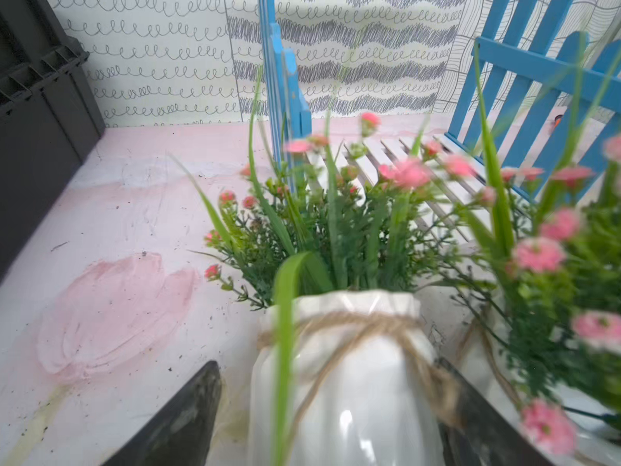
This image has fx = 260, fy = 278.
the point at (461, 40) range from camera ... 479 mm
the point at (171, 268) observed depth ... 248 mm
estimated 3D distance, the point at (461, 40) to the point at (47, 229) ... 686 mm
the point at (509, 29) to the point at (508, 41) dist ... 12 mm
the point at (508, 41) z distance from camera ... 294 mm
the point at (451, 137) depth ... 405 mm
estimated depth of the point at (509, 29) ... 289 mm
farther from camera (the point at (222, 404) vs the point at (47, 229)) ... The point at (47, 229)
